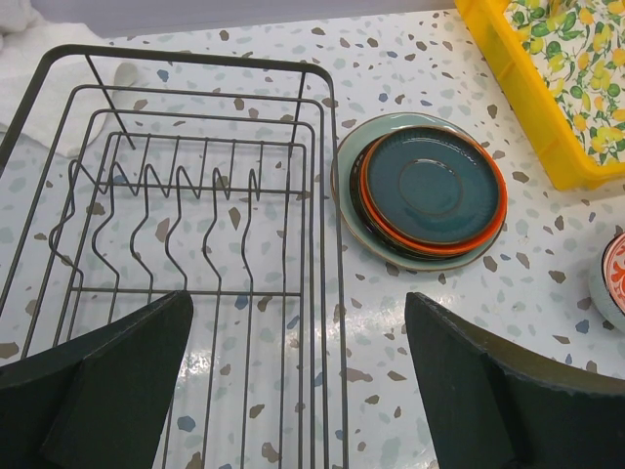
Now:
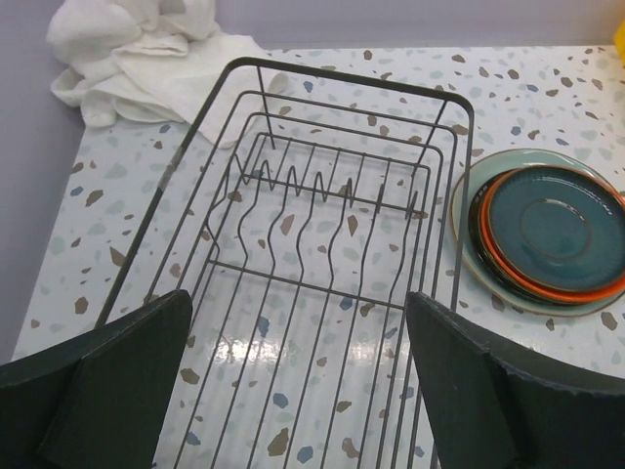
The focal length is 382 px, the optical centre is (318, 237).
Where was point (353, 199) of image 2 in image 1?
[229, 191]
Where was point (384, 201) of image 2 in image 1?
[263, 187]
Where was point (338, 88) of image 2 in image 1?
[197, 73]
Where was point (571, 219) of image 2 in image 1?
[443, 174]
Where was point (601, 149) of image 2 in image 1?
[460, 105]
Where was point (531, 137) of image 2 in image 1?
[398, 101]
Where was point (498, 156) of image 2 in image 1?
[368, 124]
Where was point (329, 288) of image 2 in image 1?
[218, 290]
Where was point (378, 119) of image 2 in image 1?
[245, 102]
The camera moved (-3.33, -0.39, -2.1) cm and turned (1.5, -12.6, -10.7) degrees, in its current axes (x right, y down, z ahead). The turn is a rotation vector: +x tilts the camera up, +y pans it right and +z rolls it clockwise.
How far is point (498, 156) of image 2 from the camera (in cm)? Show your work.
Same point in image 1: (368, 124)
Lens distortion: small
Corrected for the turn = (368, 124) rotated by (-1.5, 12.6, 10.7) degrees = (477, 148)
Disparity in x = 477 - 498 = -21 px
Pixels from centre = 477 - 318 = 159 px
Depth = (focal length × move right - pixels from centre × move ahead) / disparity = (382 × (-3.33) - 159 × (-2.1)) / (-21) = (-1272.06 - (-333.9)) / (-21) = -938.16 / (-21) = 44.7 cm
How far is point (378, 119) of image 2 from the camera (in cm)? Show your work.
Same point in image 1: (245, 102)
Lens distortion: small
Corrected for the turn = (245, 102) rotated by (-1.5, 12.6, 10.7) degrees = (354, 111)
Disparity in x = 354 - 378 = -24 px
Pixels from centre = 354 - 318 = 36 px
Depth = (focal length × move right - pixels from centre × move ahead) / disparity = (382 × (-3.33) - 36 × (-2.1)) / (-24) = (-1272.06 - (-75.6)) / (-24) = -1196.46 / (-24) = 49.9 cm
